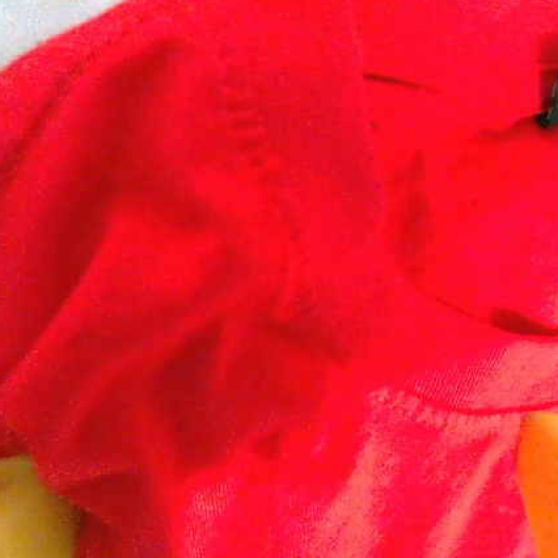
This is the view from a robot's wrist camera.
Input: To move away from the red cloth at (x=138, y=303), should the gripper go up or down in the image?
a. up
b. down
Output: b
Input: How should the gripper move laterally to line up with the red cloth at (x=138, y=303): to the right or to the left?
a. left
b. right
Output: a
